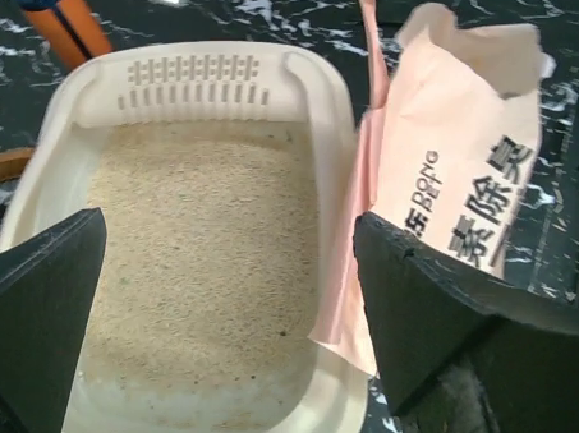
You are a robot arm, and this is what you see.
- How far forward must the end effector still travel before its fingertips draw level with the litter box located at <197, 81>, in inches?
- 10 in
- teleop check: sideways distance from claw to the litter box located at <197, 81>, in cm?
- Left: 3 cm
